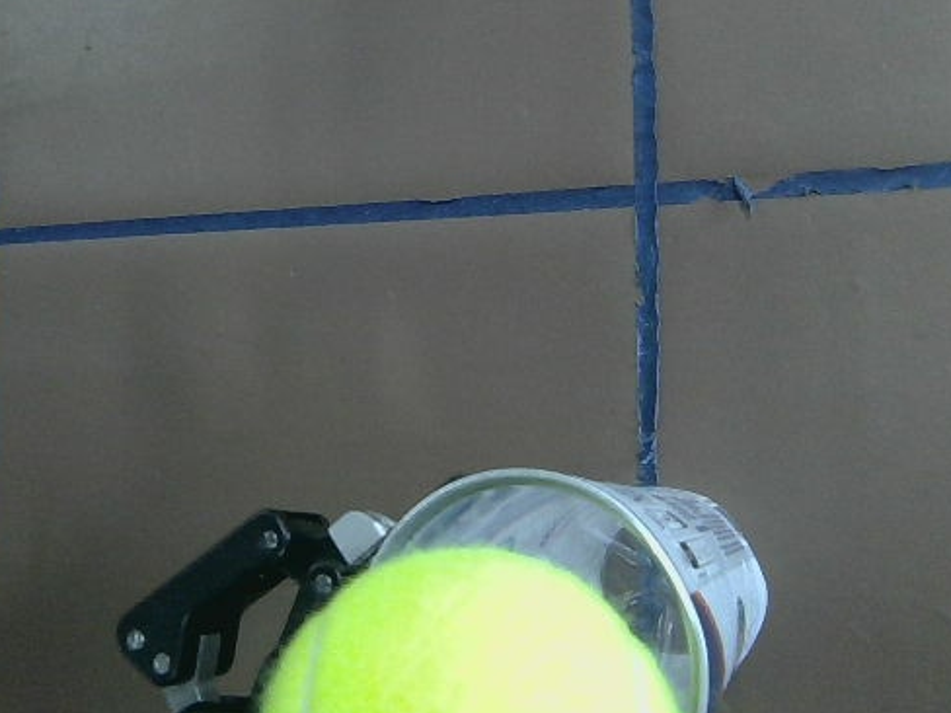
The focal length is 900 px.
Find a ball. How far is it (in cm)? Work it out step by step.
Position in the image: (458, 653)
Opposite edges: (281, 654), (649, 654)
Size in the image = 649 - 281 = 368 px
Actual size ≈ 6.3 cm
Depth = focal length · actual size / size in the image = 900 · 6.3 / 368 = 15.4 cm
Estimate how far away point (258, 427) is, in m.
0.467
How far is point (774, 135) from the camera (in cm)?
37.0
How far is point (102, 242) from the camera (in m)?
0.520
